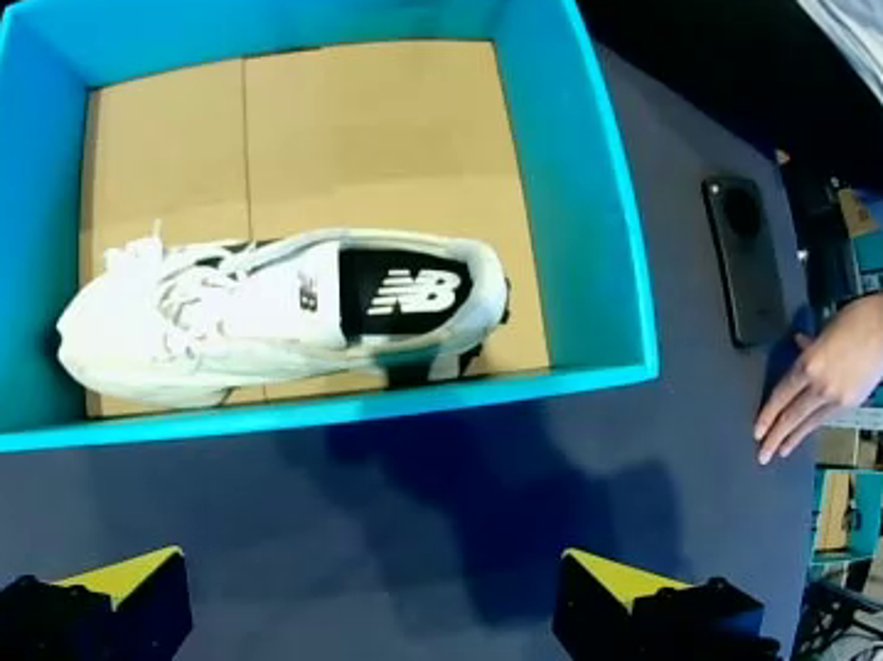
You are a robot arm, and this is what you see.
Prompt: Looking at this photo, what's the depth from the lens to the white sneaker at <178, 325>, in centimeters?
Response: 28 cm

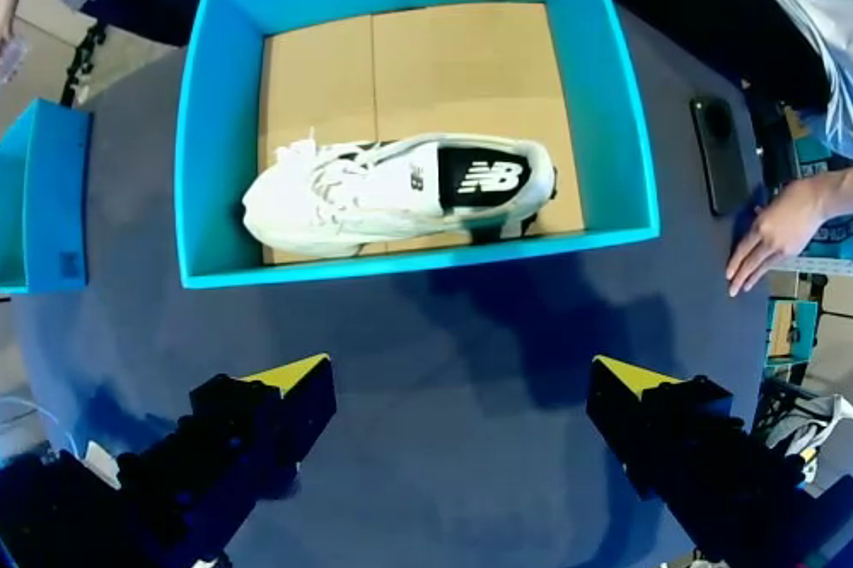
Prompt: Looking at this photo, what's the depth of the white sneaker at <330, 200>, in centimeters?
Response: 27 cm

